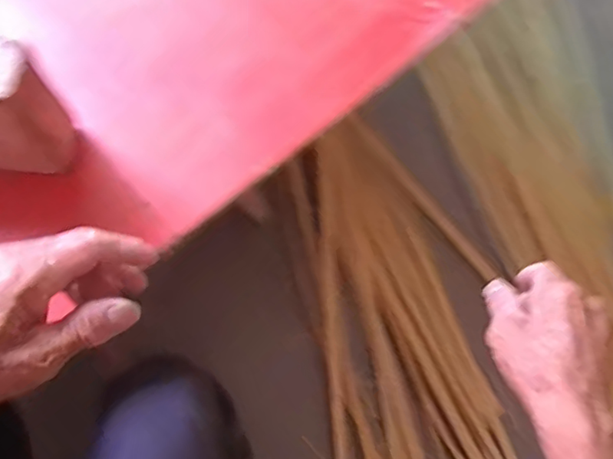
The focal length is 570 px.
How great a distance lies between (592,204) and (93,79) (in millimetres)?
907

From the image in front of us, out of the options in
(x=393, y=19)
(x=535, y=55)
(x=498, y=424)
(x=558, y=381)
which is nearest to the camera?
(x=558, y=381)

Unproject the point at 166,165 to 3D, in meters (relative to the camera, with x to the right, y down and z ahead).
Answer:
(-0.117, -0.053, 0.461)

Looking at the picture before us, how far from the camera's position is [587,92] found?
1.098 meters

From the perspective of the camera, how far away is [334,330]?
36.62 inches

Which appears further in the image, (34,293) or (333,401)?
(333,401)

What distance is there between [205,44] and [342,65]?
0.123 metres

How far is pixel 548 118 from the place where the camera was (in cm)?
111.3

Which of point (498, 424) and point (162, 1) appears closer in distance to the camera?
point (162, 1)

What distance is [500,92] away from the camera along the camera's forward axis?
1.125 metres

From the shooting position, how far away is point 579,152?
1.098 m

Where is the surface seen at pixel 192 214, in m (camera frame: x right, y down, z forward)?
(-0.090, -0.011, 0.438)

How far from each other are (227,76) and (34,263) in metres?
0.265

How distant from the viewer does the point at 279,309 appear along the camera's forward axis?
928mm

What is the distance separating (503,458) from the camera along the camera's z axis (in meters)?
0.882

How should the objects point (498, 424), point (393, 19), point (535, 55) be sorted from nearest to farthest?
1. point (393, 19)
2. point (498, 424)
3. point (535, 55)

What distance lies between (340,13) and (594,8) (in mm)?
755

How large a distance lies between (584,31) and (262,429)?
0.884 metres

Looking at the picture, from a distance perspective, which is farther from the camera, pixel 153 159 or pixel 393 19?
pixel 393 19

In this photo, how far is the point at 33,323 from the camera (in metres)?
0.288

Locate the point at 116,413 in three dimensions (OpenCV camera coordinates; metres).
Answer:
(-0.158, 0.152, 0.449)

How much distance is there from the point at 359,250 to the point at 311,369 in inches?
8.33

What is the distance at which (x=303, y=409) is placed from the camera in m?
0.900
